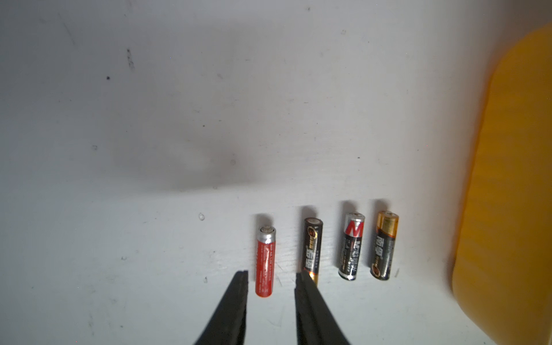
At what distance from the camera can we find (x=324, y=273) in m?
0.159

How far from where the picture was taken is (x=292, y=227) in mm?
151

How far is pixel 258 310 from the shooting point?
158 millimetres

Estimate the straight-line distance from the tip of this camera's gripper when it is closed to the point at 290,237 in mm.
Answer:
58

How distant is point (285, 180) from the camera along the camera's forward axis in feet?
0.476

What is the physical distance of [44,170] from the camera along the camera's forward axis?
13.1cm

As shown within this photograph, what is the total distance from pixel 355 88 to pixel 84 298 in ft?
0.812

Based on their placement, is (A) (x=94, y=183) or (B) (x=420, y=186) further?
(B) (x=420, y=186)

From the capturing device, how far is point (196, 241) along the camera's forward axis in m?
0.146

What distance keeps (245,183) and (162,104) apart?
7.5 centimetres

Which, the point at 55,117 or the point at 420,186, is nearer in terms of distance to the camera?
the point at 55,117

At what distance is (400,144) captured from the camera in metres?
0.148

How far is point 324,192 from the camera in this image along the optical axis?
5.86 inches

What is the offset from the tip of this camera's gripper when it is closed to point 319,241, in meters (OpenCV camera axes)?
(0.033, -0.002, 0.045)

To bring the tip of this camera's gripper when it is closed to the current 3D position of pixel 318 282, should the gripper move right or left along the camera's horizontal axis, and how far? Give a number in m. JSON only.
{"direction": "right", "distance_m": 0.037}

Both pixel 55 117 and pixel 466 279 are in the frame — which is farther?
pixel 466 279

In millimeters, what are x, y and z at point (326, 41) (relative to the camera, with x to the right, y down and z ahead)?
(37, -83, 134)

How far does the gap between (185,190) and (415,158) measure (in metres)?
0.176

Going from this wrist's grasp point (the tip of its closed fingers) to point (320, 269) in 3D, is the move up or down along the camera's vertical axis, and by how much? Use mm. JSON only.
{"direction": "down", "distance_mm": 26}

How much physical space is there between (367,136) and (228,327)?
0.454ft

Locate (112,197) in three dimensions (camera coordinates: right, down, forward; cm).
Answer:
(-11.3, 1.8, 13.6)

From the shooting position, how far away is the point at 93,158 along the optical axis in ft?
0.433

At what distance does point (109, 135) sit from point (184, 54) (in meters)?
0.072

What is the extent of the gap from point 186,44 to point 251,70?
4.5 cm

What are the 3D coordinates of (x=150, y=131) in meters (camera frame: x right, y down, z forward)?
(-0.084, -0.024, 0.133)
